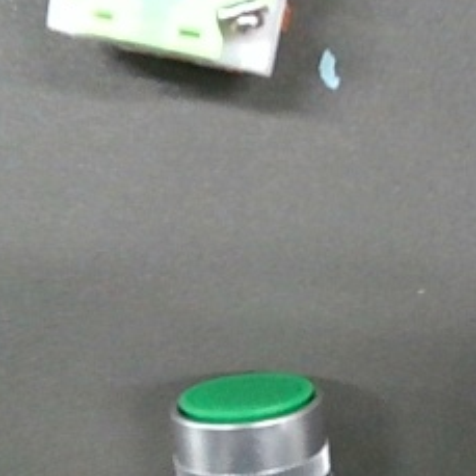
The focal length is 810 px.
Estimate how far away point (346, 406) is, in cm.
16.2
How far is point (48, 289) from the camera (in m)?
0.16
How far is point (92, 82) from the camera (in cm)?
15.2
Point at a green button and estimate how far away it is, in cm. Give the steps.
Position in the image: (238, 400)
Edges: (179, 398), (312, 398)
Size in the image = 312 − 179 = 133 px
Physical size ≈ 2.4 cm
Distance = focal length × physical size / size in the image = 810 × 2.4 / 133 = 14.6 cm
